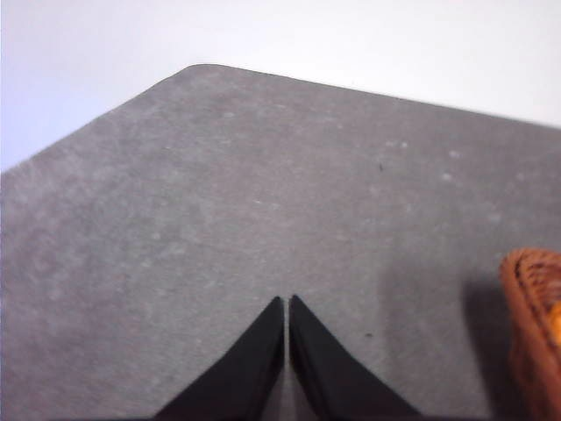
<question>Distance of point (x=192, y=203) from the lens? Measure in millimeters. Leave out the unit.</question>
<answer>368</answer>
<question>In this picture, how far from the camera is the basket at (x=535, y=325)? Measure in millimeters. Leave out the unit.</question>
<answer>204</answer>
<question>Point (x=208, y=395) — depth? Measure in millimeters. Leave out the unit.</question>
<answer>75</answer>
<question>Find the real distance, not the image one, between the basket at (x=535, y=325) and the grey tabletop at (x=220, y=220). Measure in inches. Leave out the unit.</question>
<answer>9.6</answer>
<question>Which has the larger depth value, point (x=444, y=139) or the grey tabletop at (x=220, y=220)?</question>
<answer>point (x=444, y=139)</answer>
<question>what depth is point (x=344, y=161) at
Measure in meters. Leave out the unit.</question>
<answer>0.480</answer>
